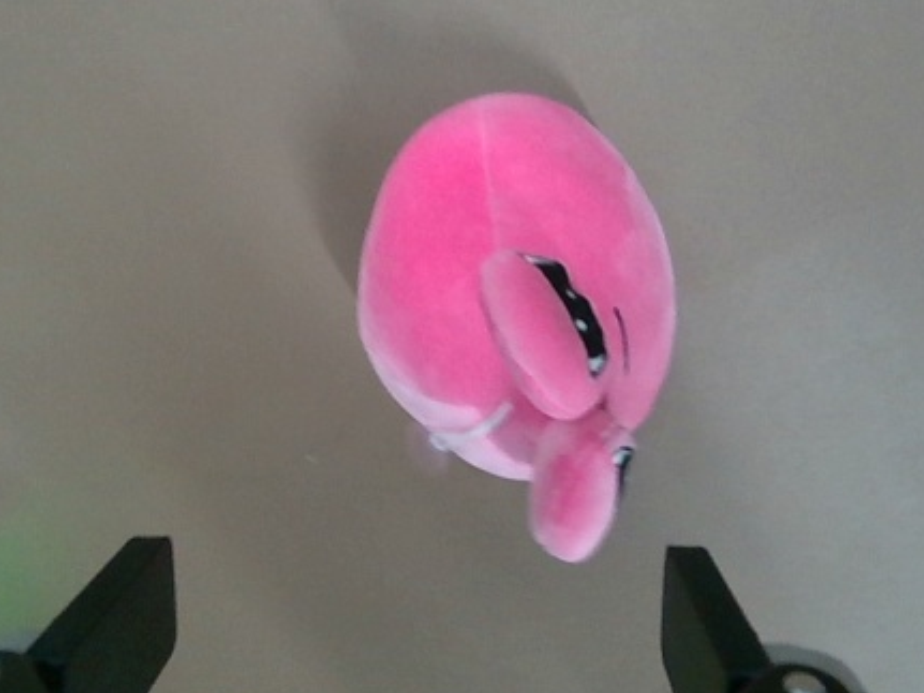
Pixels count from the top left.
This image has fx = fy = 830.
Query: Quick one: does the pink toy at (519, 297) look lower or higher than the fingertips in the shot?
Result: higher
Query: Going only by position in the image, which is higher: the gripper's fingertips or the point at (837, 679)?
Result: the gripper's fingertips
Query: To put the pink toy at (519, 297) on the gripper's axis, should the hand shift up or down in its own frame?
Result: up
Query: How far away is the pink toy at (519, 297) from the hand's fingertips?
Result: 13.4 cm
